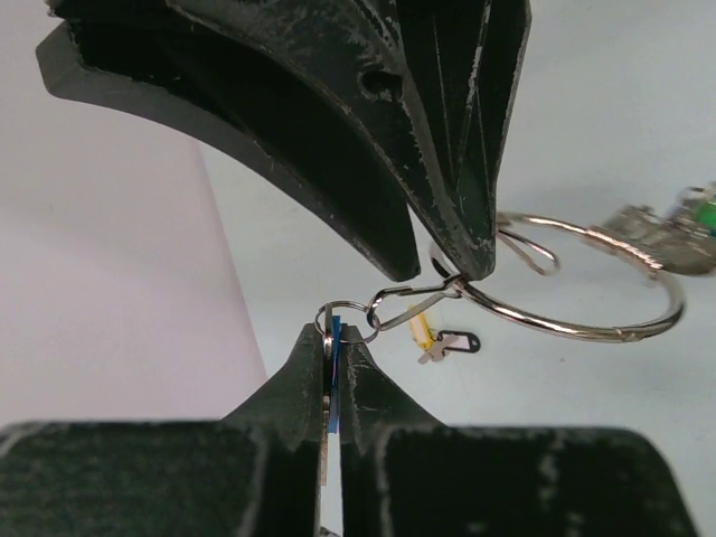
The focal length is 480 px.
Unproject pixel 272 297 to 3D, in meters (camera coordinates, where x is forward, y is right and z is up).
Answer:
(0.713, -0.128, -0.042)

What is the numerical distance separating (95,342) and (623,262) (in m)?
0.621

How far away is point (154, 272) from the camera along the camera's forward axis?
2.262ft

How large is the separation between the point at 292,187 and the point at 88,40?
60 mm

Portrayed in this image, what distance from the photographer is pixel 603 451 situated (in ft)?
0.111

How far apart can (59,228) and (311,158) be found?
607 millimetres

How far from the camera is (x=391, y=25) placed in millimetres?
86

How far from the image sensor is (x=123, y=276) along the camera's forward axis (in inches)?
25.95

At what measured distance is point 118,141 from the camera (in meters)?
0.665

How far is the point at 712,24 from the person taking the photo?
28.7 cm

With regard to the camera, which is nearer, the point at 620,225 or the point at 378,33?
the point at 378,33

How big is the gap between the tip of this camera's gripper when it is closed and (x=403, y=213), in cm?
4.7

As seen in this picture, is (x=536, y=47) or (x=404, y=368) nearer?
(x=536, y=47)

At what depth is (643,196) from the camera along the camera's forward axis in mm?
336

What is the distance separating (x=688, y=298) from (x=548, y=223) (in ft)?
0.346

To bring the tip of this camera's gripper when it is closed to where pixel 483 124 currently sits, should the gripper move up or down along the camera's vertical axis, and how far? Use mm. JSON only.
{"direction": "up", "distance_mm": 60}

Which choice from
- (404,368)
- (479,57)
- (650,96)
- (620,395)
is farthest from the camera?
(404,368)

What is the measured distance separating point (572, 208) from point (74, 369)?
0.612 meters

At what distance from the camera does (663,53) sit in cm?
30.6

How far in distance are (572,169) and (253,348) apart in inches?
22.71

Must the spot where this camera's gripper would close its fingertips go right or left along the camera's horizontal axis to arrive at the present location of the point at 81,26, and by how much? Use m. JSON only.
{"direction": "left", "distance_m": 0.048}

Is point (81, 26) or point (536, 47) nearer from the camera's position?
point (81, 26)

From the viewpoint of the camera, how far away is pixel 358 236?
14.9cm

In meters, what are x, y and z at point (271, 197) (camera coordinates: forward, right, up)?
(0.645, -0.118, 0.096)

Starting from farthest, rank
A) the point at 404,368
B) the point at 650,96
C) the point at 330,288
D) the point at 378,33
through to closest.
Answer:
the point at 330,288
the point at 404,368
the point at 650,96
the point at 378,33

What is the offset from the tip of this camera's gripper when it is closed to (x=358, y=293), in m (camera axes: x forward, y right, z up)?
(0.426, 0.007, -0.011)

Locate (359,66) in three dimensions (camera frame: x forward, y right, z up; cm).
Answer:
(8.8, 0.0, 3.7)
